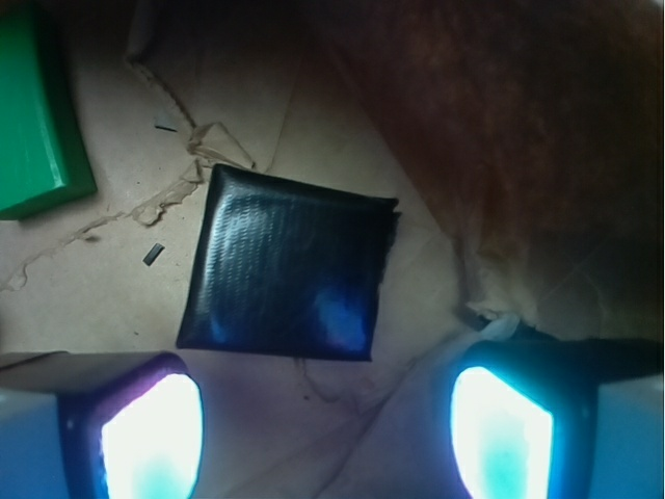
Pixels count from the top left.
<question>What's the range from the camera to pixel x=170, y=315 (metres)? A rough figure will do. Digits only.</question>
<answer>0.11</answer>
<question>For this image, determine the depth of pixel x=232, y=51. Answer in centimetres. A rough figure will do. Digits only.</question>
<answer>11</answer>
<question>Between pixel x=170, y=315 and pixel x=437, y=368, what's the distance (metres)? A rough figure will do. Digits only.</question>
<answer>0.09</answer>
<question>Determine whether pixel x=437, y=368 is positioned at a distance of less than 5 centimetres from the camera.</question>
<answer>no</answer>
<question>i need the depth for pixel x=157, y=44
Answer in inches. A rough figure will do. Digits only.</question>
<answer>4</answer>
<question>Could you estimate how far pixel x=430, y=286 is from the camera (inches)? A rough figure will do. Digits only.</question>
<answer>4</answer>
